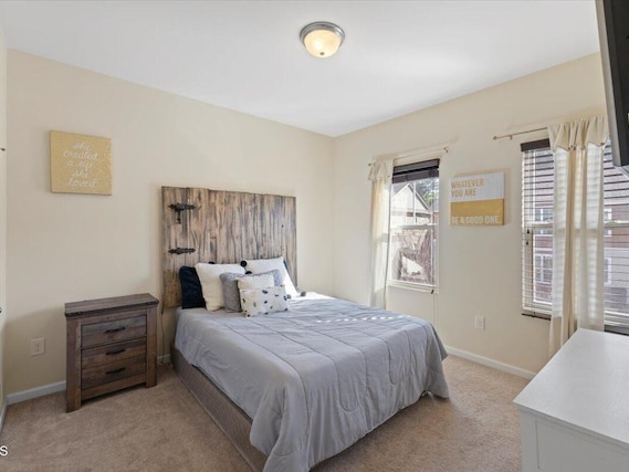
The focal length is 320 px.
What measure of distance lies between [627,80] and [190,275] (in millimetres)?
3096

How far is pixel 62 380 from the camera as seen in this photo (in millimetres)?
2618

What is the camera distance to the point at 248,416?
1797 millimetres

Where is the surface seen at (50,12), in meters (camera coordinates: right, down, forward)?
(-1.63, -1.38, 2.03)

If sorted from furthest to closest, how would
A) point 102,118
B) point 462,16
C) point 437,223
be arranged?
point 437,223 → point 102,118 → point 462,16

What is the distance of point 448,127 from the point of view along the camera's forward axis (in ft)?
10.5

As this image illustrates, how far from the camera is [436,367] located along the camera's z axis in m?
2.37

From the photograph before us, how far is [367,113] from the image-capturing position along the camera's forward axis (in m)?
3.57

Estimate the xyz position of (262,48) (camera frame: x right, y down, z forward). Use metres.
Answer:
(-0.37, -1.36, 2.33)

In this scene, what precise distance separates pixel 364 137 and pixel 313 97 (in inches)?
43.9

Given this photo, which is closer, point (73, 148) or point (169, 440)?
point (169, 440)

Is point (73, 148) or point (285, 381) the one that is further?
point (73, 148)

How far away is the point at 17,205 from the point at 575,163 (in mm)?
4194

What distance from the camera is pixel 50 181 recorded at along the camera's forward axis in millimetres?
2553

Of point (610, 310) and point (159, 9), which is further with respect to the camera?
point (610, 310)

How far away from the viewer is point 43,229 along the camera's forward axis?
2.53m

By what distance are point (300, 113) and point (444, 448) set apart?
10.7ft

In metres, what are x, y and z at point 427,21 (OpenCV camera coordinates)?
(0.72, -1.36, 2.01)

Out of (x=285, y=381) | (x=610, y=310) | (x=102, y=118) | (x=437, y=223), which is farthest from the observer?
(x=437, y=223)

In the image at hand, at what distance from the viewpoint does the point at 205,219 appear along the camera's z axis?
10.7 ft

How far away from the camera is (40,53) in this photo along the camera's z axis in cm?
248

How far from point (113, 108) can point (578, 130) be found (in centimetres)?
376

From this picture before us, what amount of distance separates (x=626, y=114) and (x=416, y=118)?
280 cm
